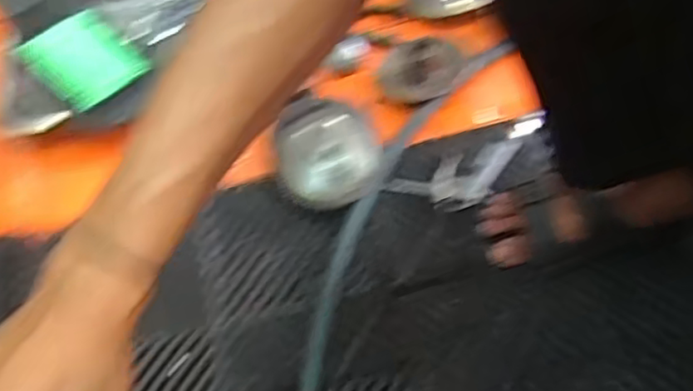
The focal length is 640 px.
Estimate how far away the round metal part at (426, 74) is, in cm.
81.0
